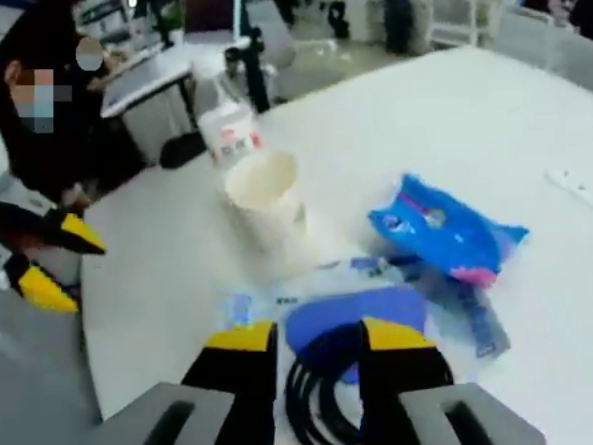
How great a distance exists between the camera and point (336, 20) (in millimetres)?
3286

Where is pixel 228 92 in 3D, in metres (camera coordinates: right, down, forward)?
(-0.064, -0.119, 0.237)

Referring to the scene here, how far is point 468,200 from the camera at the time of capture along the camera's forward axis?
0.27 m

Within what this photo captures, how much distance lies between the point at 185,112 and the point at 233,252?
1640 millimetres

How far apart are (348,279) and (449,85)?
0.50 m

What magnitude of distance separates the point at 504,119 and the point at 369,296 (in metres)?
0.41

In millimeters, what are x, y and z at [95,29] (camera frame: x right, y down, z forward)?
(-3168, -2815, 2735)

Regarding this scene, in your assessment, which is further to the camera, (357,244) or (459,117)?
(459,117)

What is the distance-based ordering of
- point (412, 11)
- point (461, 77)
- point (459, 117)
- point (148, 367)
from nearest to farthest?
point (148, 367), point (459, 117), point (461, 77), point (412, 11)

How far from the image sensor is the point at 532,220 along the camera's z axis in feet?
0.76

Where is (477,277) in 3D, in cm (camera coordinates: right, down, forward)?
(12.4, 4.1, 16.5)

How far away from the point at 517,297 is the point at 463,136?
263 mm

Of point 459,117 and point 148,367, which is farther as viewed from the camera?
point 459,117

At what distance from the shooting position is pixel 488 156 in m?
0.31

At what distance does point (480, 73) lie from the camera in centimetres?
51.5

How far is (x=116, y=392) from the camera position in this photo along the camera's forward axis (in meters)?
0.19

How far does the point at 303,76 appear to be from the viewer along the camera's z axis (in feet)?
5.28

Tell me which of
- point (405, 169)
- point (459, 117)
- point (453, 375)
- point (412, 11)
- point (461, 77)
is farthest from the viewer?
point (412, 11)

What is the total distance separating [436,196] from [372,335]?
177 mm

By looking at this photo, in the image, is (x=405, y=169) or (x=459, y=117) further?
(x=459, y=117)

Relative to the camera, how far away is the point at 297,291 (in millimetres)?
232

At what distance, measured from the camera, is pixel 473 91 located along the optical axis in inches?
17.76

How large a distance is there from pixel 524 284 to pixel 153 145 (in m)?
1.91
